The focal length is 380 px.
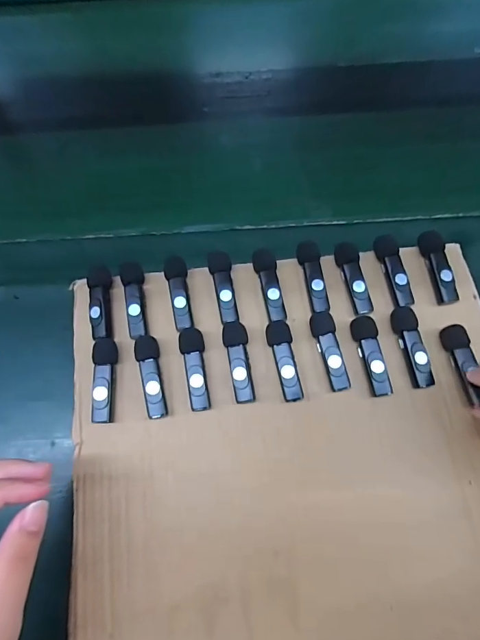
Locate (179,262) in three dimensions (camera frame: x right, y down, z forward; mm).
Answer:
(-52, -49, 327)

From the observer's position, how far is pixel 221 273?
0.33m

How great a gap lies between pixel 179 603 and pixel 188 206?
65.2 centimetres

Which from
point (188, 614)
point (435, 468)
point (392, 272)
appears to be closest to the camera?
point (188, 614)

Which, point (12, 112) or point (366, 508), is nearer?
point (366, 508)

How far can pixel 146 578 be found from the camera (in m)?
0.27

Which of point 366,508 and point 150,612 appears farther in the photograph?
point 366,508

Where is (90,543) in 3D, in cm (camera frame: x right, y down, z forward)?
(-10.8, 16.2, 27.9)

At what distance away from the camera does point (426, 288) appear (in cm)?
33.4

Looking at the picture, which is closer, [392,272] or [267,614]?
[267,614]

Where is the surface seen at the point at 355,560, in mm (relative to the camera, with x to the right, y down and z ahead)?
(85, 177, 282)

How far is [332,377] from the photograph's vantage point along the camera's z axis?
0.30m

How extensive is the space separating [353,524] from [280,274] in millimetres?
206

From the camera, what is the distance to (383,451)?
30.2cm

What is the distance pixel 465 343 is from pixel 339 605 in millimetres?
214

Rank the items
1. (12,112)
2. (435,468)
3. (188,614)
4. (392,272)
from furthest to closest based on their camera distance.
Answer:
1. (12,112)
2. (392,272)
3. (435,468)
4. (188,614)

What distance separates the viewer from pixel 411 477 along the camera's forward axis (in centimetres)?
29.4

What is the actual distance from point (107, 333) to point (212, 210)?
20.72 inches

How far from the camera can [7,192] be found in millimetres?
623

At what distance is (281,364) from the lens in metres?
0.30

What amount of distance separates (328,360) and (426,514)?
13.3 cm

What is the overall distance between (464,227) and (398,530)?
0.30 meters

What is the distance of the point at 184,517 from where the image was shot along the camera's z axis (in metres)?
0.29
